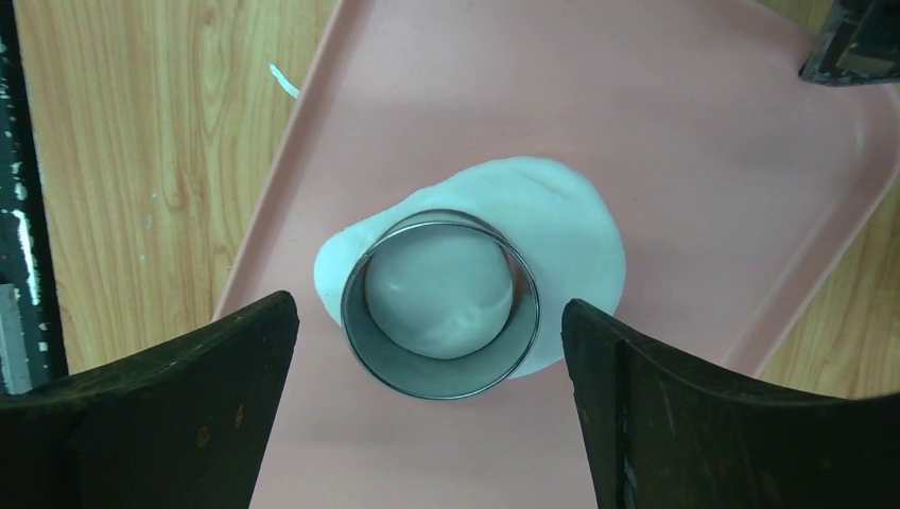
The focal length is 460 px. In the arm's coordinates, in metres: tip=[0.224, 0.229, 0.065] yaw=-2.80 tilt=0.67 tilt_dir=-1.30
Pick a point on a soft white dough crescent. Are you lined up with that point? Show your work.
Soft white dough crescent: at (530, 195)
Where the gripper would land if it went straight down: (426, 272)
Gap right in the picture ≈ 0.041 m
Gap up in the picture ≈ 0.033 m
Picture right, in the arm's axes = (cos(yaw), sin(yaw)) = (cos(-2.80), sin(-2.80)) = (-0.942, -0.335)
Picture up, in the arm's axes = (-sin(yaw), cos(yaw)) = (0.335, -0.942)
Move = gap right * picture right + gap up * picture up = 0.041 * (-0.942, -0.335) + 0.033 * (0.335, -0.942) = (-0.028, -0.045) m
Target = tip + move = (0.224, 0.229) + (-0.028, -0.045) = (0.196, 0.184) m
Length of the move = sqrt((-0.028)^2 + (-0.045)^2) = 0.053 m
Lined up (within 0.02 m)? 0.053 >= 0.02, so no
